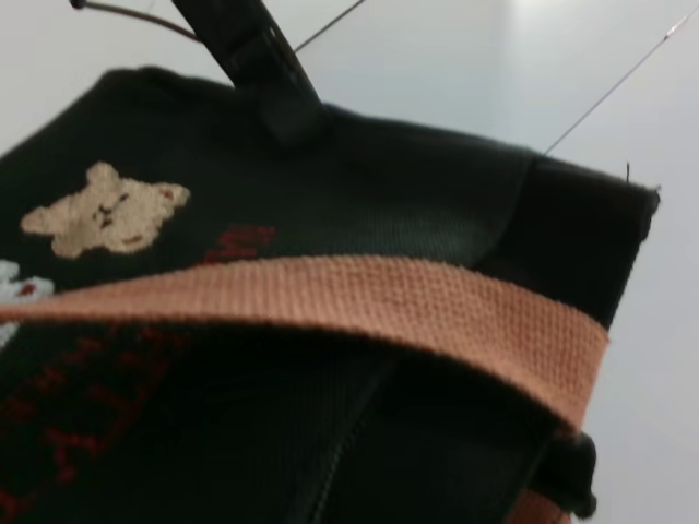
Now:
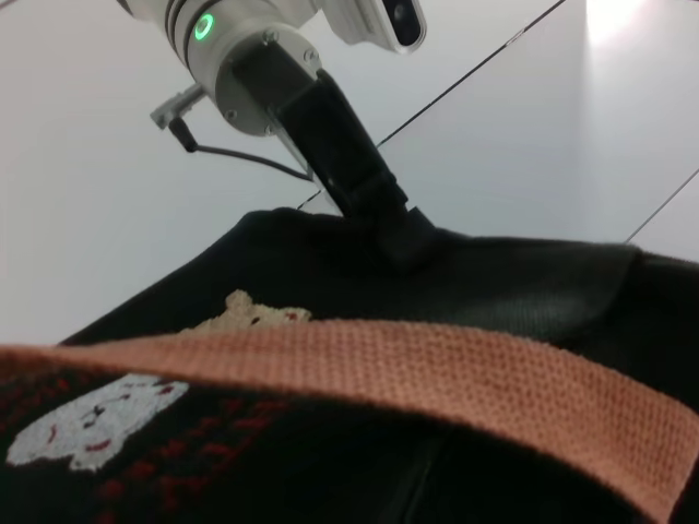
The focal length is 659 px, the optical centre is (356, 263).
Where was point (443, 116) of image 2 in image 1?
[365, 27]
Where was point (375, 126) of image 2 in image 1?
[293, 34]
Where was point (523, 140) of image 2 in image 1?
[445, 56]
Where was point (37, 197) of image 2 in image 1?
out of view
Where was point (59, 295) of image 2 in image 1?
out of view
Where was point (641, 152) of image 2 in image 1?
[560, 73]
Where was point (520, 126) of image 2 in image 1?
[443, 41]
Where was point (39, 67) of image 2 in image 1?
out of view
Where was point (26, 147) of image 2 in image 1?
out of view
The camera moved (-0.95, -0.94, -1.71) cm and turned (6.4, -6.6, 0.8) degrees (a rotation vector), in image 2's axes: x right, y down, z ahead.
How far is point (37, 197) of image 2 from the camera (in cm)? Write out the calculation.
Same point in image 1: out of view, so can't triangulate
Depth ≈ 74.8 cm
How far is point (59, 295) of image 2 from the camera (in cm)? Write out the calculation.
Same point in image 1: out of view, so can't triangulate
Depth ≈ 81.0 cm
